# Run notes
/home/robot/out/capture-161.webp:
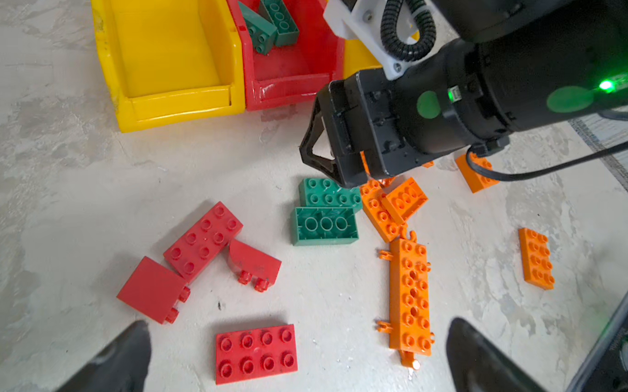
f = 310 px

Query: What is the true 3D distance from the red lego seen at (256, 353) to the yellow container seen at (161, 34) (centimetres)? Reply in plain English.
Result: I'd say 33.8cm.
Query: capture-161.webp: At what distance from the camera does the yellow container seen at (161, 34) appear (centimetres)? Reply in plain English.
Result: It's roughly 34.1cm from the lens.
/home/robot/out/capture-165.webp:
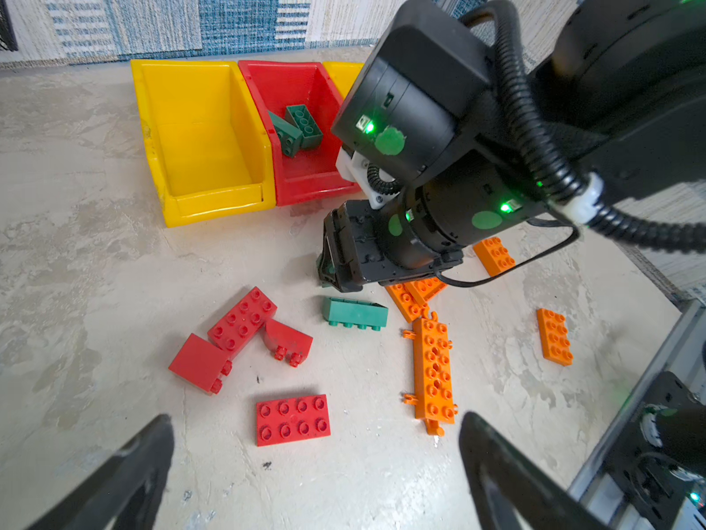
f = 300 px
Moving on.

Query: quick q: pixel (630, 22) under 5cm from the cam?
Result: No.
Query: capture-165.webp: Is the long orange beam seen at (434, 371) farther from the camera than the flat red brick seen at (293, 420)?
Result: Yes.
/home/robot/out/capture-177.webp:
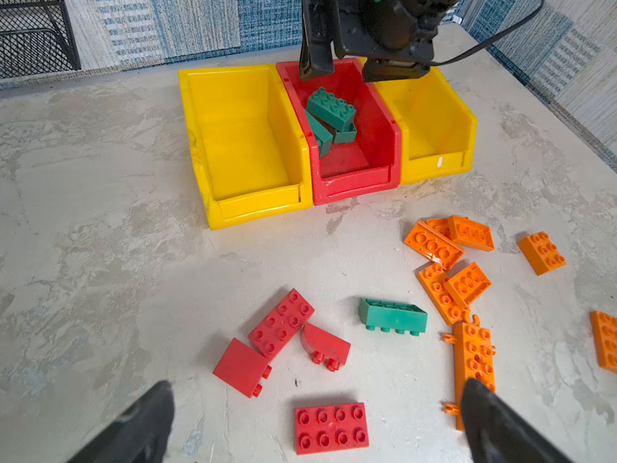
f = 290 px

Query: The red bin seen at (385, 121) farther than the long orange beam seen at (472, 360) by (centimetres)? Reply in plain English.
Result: Around 6.7cm, I think.
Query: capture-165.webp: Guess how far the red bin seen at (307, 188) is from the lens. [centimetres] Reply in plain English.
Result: Roughly 35.3cm from the viewpoint.
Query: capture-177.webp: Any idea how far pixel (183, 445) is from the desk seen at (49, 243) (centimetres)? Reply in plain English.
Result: I'd say 23.8cm.
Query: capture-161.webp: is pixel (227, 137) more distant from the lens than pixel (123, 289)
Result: Yes.
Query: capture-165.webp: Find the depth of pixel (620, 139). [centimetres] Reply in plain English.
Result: Roughly 11.4cm from the viewpoint.
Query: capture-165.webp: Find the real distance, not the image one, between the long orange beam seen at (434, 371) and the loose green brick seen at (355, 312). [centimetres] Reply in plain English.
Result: It's about 9.9cm.
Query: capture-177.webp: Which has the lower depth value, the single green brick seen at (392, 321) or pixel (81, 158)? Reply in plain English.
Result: Looks like the single green brick seen at (392, 321).
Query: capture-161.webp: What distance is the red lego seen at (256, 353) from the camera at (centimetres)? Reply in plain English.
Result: It's roughly 25.6cm from the lens.
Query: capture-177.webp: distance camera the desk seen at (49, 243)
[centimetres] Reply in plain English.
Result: It's 31.7cm away.
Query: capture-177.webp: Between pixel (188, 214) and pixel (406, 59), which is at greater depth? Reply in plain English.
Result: It's pixel (188, 214).
